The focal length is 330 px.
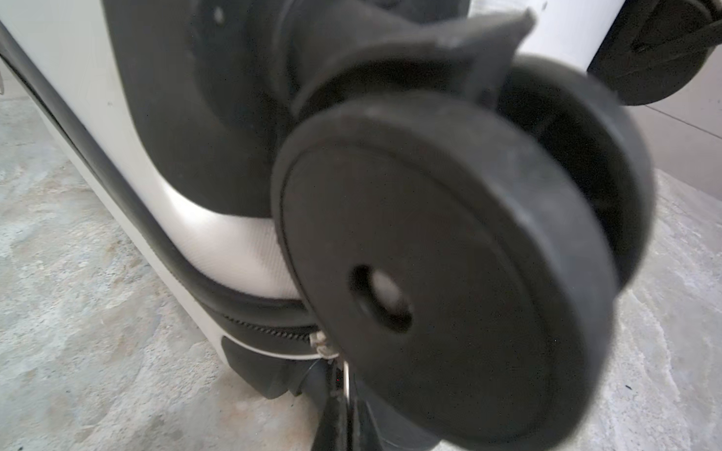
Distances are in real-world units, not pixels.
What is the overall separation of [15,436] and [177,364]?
0.08 metres

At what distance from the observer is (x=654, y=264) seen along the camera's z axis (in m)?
0.34

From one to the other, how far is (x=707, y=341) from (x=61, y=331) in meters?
0.48

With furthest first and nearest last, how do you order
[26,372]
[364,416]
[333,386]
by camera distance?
1. [26,372]
2. [333,386]
3. [364,416]

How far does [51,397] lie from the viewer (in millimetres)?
169

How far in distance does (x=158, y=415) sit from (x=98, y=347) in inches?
2.33

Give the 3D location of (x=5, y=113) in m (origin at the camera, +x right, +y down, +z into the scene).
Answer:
(-0.382, -0.114, 0.329)

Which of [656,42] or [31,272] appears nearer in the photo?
[656,42]

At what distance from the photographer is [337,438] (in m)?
0.07

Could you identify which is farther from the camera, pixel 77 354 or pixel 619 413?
pixel 619 413

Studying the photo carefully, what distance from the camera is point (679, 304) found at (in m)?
0.31

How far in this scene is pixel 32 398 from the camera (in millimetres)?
167

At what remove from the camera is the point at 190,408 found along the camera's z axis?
0.587 feet

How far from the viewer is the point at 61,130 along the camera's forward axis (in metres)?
0.13

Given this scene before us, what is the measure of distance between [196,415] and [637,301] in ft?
1.17

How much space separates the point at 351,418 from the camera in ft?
0.27

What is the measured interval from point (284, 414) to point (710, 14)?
299 mm

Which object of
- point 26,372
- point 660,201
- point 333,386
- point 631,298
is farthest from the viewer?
point 660,201

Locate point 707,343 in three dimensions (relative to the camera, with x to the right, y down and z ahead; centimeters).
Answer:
(28.1, 8.9, 28.8)

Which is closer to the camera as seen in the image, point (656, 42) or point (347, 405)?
point (347, 405)

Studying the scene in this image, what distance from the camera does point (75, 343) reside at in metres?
0.19

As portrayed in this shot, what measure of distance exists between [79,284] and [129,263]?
31 mm

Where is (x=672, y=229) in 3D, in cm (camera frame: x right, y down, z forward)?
(34.9, 0.4, 39.4)
